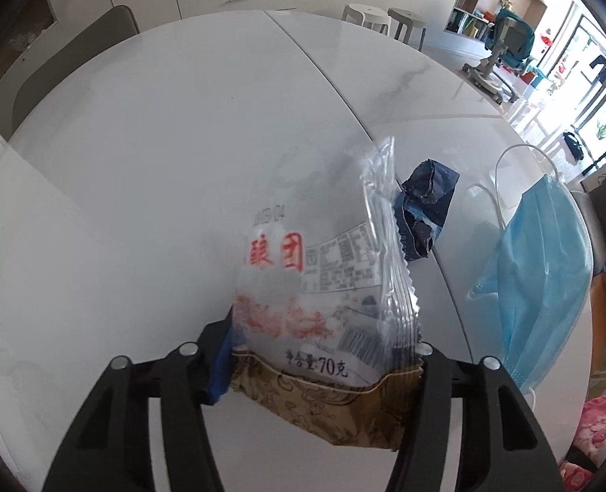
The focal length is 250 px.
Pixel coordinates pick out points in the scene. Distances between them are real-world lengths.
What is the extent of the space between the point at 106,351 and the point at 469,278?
0.245 meters

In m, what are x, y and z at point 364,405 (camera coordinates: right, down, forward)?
(0.019, 0.050, 0.063)

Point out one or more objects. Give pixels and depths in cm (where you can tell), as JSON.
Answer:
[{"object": "light blue face mask", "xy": [543, 280]}, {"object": "desk chair", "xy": [508, 44]}, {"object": "white round table", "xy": [149, 164], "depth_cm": 15.4}, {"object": "clear snack wrapper", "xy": [320, 280]}, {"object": "crumpled dark blue wrapper", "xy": [426, 207], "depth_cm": 12.1}]

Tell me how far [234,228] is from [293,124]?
0.299 feet

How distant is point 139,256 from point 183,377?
0.103 m

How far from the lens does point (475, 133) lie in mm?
180

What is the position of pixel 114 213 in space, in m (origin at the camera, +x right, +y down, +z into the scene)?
(-0.139, -0.024, 0.140)

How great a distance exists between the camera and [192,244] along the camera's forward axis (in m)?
0.135

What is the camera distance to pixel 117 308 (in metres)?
0.120

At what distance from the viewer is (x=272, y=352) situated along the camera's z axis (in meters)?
0.078

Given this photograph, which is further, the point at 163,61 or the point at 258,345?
the point at 163,61

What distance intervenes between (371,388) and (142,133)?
0.782ft

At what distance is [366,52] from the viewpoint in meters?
0.214

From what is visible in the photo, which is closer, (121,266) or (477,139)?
(121,266)

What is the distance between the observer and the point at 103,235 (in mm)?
134

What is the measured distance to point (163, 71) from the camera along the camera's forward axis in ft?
0.648

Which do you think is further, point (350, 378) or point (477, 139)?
point (477, 139)

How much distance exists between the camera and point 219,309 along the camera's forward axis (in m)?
0.124
